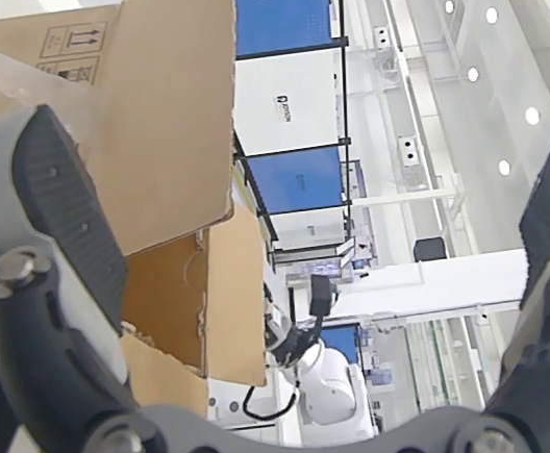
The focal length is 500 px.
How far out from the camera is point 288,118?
14.253 feet

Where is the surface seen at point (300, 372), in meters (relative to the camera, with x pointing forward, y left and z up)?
(0.821, -0.042, -0.221)

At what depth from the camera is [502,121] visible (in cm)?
619.5

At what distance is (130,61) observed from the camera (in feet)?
1.136

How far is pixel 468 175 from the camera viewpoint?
21.331ft

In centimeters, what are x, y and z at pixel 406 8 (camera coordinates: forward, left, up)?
(663.6, -190.4, 310.2)

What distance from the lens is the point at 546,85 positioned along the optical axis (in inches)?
199.45

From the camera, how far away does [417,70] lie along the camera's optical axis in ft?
22.152

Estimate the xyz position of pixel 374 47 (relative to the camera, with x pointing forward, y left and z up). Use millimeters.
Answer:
(6468, -1373, 2436)

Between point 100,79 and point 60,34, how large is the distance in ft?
0.202

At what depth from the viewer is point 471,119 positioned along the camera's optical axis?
6.578 metres

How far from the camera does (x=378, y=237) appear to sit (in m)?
6.869

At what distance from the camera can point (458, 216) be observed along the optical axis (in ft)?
21.913
